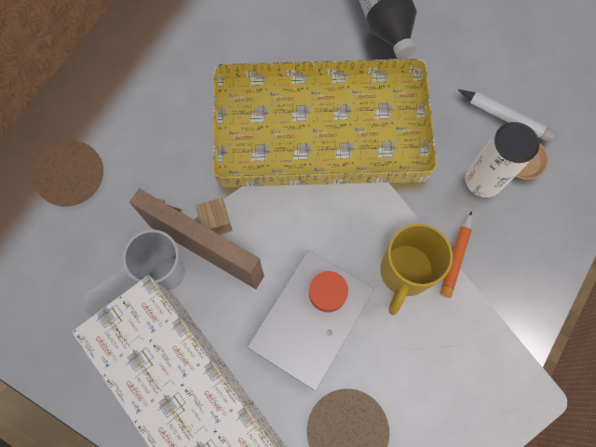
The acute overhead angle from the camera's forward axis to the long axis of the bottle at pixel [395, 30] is 18°.
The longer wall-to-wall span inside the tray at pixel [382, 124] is 30 centimeters.
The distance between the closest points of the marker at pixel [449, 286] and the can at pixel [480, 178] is 3 centimeters.
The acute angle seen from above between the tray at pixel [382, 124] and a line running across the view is 2°.
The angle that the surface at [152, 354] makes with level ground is 0°.
